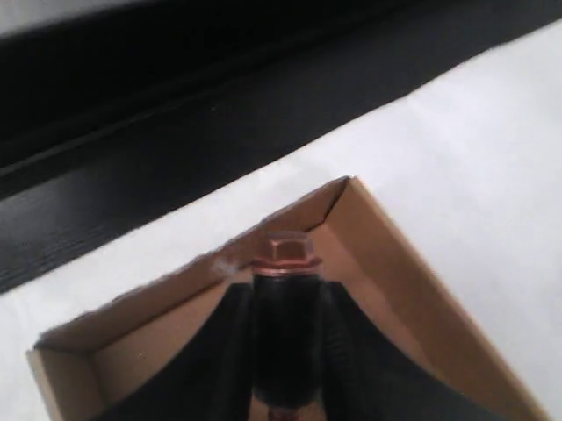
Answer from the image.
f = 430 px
From the camera, how far is the spot at pixel (355, 198)? Measure in cm. A rough figure will do. Return JSON. Answer: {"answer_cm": 20}
Of the two, the spot at pixel (133, 273) and the spot at pixel (508, 188), which one is farther back? Return JSON. Answer: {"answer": "spot at pixel (508, 188)"}
please estimate depth for the spot at pixel (8, 46)
Measure in cm. A rough figure will do. Return JSON. Answer: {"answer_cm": 22}
Estimate the real-world distance between the spot at pixel (508, 188) and the spot at pixel (8, 46). Measure in cm. A rough figure will do. Return JSON. Answer: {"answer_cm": 29}
Length of the straight line joining the spot at pixel (56, 107) and the spot at pixel (478, 171)? Measure in cm. A rough figure will do. Return JSON. Answer: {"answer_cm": 26}
In terms of distance from the camera, does the spot at pixel (56, 107) exceed the spot at pixel (303, 60)? Return JSON. Answer: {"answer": false}
